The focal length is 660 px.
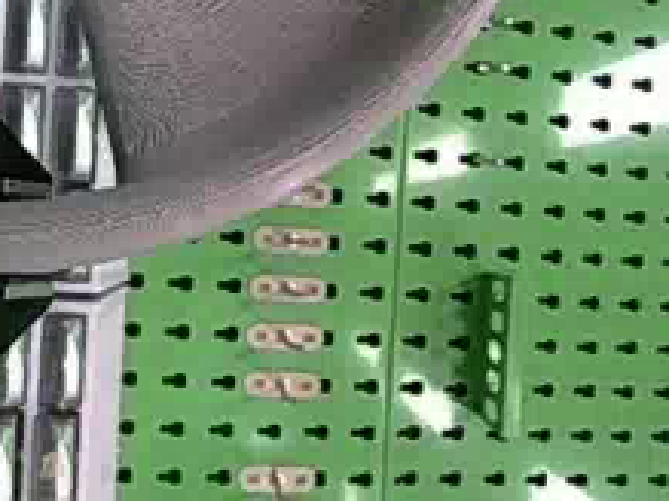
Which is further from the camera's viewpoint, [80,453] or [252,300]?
[252,300]

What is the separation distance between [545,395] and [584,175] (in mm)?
247

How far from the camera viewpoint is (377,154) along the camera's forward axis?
2.317ft

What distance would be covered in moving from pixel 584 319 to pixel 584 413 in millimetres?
105

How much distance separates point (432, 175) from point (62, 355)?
406 millimetres

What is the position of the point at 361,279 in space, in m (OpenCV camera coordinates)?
(0.028, 0.030, 0.696)

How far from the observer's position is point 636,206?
0.74 metres

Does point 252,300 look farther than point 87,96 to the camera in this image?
Yes

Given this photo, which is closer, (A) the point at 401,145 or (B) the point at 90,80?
(B) the point at 90,80

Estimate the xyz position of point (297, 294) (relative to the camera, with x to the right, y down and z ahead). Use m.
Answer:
(-0.039, 0.045, 0.683)

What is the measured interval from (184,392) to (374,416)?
19.9 cm

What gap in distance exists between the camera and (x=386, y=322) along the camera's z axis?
0.70 metres

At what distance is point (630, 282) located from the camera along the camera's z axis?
0.74 m

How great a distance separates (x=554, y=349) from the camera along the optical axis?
0.74 m

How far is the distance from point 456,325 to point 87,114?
1.403ft

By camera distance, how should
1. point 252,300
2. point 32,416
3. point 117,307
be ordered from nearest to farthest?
1. point 32,416
2. point 117,307
3. point 252,300

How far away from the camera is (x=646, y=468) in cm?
74.9

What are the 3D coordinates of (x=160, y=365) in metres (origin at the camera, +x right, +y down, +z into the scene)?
(-0.177, 0.116, 0.667)

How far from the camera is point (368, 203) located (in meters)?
0.71

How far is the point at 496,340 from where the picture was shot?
2.207ft

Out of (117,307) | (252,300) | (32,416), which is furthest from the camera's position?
(252,300)

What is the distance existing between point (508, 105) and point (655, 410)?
0.38m

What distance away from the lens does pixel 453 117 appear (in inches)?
27.82
